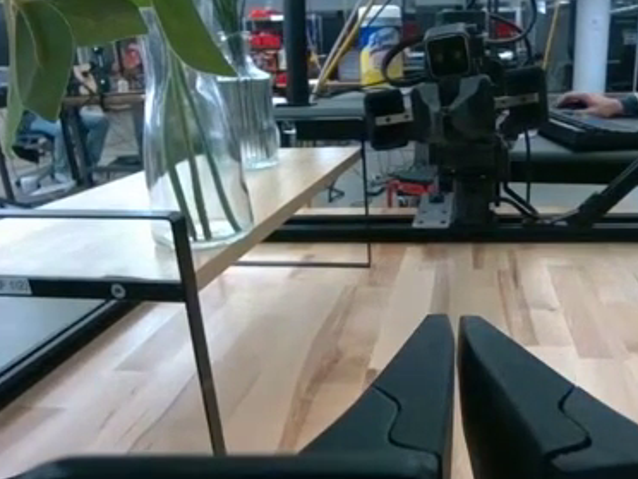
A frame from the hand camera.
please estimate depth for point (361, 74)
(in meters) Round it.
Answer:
around 1.36 meters
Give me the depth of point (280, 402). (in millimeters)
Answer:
around 412 millimeters
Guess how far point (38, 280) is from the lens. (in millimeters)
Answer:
around 303 millimeters
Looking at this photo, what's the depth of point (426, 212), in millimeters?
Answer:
around 740 millimeters
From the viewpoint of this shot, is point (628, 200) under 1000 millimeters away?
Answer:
yep
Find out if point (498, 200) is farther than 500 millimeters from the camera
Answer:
yep
